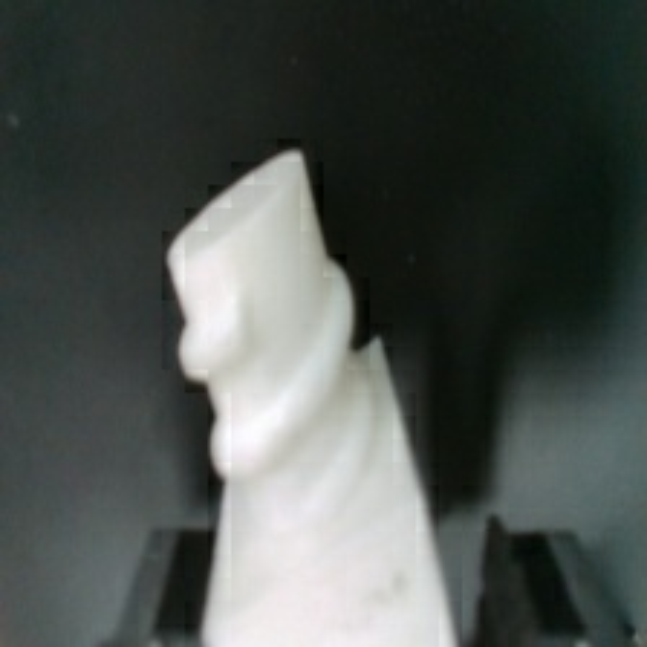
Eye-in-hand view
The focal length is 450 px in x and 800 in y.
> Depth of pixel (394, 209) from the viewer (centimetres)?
8.2 cm
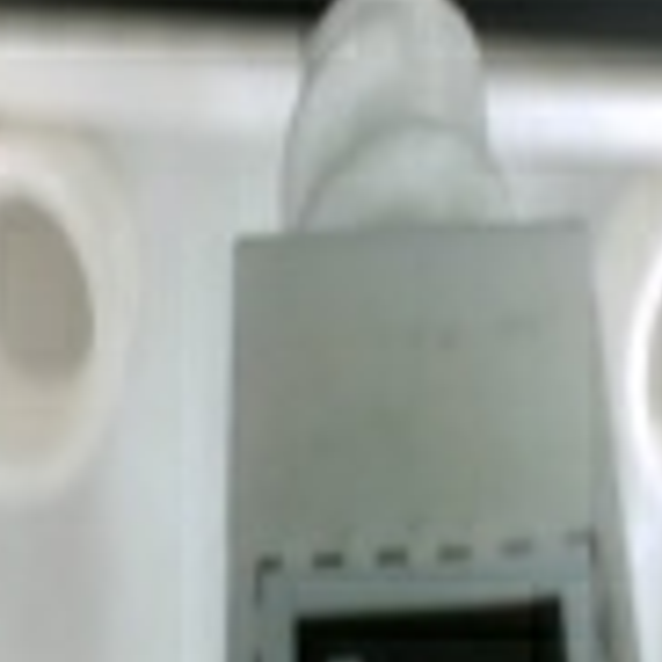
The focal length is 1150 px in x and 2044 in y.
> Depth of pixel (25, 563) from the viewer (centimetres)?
21.7 cm
